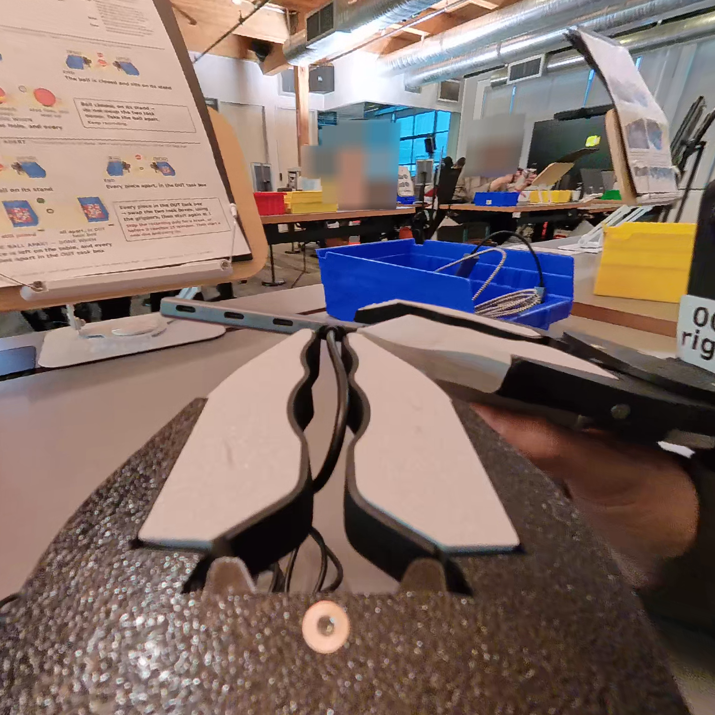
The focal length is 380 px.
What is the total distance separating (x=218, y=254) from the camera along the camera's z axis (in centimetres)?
46.1

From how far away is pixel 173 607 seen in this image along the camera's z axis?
1.90 inches

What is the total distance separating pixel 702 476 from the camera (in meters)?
0.157

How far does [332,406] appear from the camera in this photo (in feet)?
1.160

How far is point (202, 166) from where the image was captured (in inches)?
18.69

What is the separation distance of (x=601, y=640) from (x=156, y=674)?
0.058 metres

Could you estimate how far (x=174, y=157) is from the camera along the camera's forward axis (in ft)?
1.493

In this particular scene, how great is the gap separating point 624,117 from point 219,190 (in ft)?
3.345

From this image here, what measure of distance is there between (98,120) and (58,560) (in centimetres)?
52.6

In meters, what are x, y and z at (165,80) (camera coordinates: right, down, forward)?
(-0.247, -0.348, 0.467)

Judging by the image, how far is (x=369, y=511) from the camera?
68mm

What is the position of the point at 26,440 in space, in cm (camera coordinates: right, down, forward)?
(-28.0, 7.0, 29.0)

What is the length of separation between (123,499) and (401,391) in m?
0.065

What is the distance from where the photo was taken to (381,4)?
13.943ft

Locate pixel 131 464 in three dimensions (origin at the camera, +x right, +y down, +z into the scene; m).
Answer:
(-0.047, 0.022, 0.072)

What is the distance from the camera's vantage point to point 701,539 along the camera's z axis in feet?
0.493
